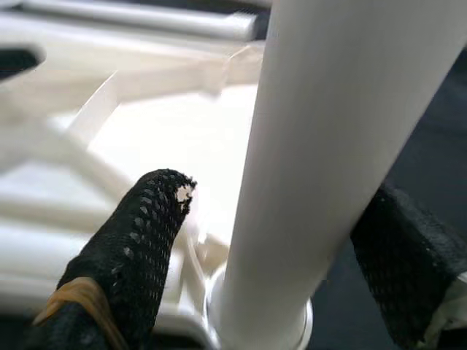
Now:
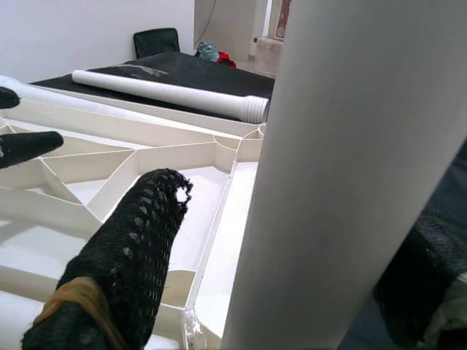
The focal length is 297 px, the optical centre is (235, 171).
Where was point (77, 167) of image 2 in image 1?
[48, 97]
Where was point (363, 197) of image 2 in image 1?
out of view
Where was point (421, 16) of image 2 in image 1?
out of view
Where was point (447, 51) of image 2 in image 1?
out of view
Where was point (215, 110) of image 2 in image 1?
[196, 35]
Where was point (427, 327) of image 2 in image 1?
on the gripper
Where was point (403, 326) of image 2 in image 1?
on the gripper
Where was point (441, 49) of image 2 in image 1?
out of view
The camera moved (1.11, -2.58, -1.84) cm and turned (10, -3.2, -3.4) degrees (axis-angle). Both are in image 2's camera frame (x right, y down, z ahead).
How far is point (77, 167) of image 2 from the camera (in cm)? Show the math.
Match in image 1: (48, 97)
Lens distortion: small
With the camera's turn undone = (48, 97) rotated by (-10, 3.2, 3.4) degrees = (78, 142)
Shift in y = 142 - 167 = -25 px
Pixels from centre = 142 - 171 = -29 px
Depth = (focal length · move down - pixels from centre · move ahead) / shift = (297 · (-2.58) - (-29) · (-1.84)) / (-25) = (-766.26 - 53.36) / (-25) = -819.62 / (-25) = 32.8 cm
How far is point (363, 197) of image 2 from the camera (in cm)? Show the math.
Match in image 1: out of view, so can't triangulate
Estimated depth ≈ 5.3 cm
